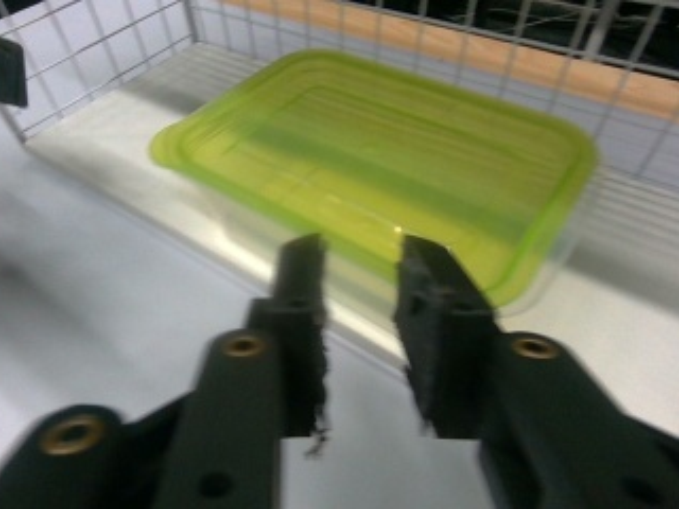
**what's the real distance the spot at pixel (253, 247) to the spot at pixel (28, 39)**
about 13.7 inches

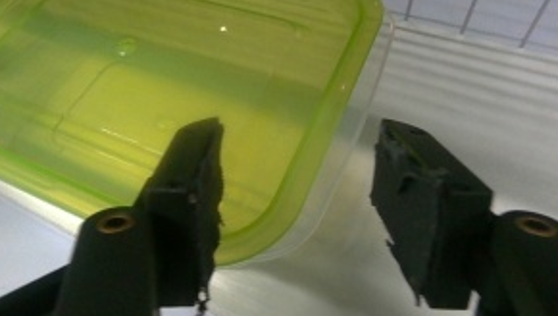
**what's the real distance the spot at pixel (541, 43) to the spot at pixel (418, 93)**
about 2.4 inches

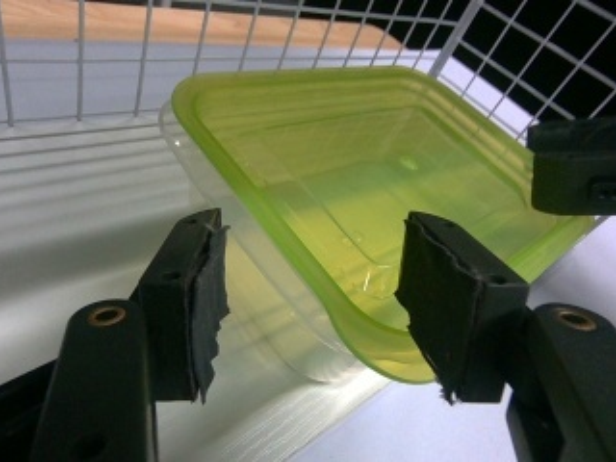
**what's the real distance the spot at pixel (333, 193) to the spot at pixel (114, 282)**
about 4.4 inches

